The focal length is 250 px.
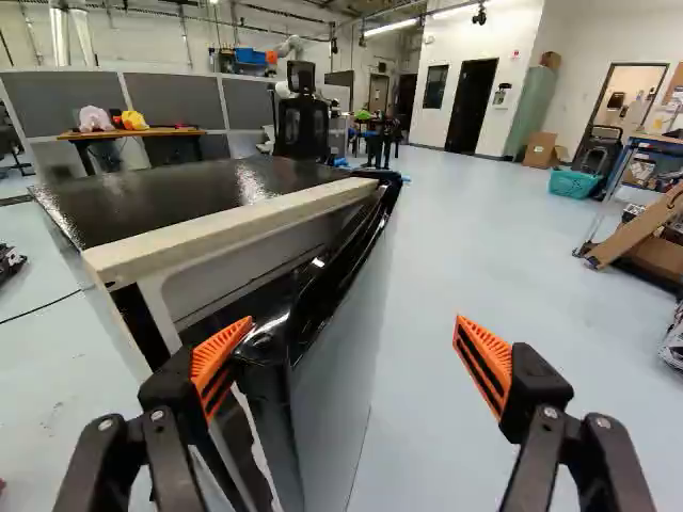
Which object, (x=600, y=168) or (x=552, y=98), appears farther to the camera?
(x=552, y=98)

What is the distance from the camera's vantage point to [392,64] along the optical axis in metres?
8.060

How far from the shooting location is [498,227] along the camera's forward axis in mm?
2487

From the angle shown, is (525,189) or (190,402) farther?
(525,189)

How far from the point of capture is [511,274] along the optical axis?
69.24 inches

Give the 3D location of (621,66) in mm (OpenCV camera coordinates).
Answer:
(5328, -3954, 4747)

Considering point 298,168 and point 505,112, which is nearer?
point 298,168

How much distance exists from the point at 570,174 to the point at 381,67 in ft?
23.121

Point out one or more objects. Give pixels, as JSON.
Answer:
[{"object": "door", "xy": [333, 357]}]

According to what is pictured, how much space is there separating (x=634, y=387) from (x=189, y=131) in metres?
3.403

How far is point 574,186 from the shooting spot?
3499mm

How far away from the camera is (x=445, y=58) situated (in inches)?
264.28

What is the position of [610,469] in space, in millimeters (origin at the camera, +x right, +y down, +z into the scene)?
(88, 69, 82)

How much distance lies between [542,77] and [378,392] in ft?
24.744

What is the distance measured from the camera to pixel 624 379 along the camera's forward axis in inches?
42.28

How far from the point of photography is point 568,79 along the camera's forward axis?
5432 millimetres

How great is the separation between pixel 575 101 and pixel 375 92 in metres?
5.235

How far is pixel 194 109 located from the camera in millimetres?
2503
